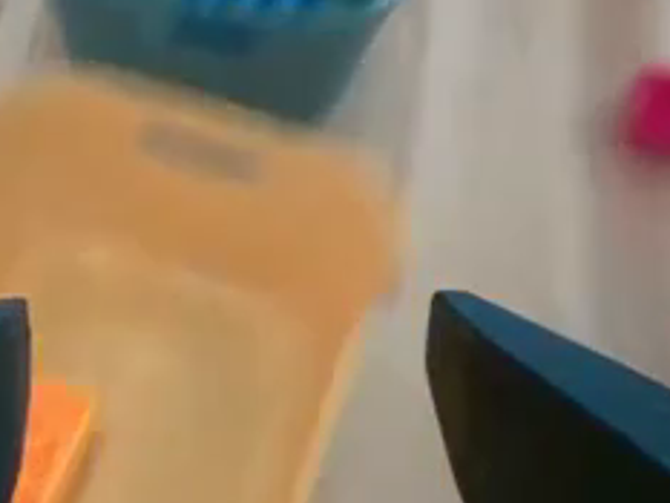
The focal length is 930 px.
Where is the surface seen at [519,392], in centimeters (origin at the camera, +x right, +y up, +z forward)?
(1.6, -1.2, 9.0)

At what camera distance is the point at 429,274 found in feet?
1.233

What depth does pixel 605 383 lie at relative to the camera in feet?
0.284

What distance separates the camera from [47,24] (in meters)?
0.411

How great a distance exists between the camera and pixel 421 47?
1.463 feet

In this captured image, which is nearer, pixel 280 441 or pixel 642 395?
pixel 642 395

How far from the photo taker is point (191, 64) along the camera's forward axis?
35.3cm

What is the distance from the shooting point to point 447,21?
45.9 centimetres

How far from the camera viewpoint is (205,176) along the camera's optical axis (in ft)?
1.038

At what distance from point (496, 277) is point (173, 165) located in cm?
13.7

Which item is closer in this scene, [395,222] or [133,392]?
[395,222]

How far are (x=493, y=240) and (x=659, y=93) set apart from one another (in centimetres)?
10.0

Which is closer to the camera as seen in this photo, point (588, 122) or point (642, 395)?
point (642, 395)

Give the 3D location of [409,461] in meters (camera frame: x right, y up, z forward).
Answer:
(0.023, -0.070, 0.331)

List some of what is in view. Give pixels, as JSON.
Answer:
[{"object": "yellow block", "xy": [41, 484]}]

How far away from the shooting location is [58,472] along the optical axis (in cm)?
29.6

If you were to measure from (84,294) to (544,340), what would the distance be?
267 mm

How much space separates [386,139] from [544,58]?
0.315 feet
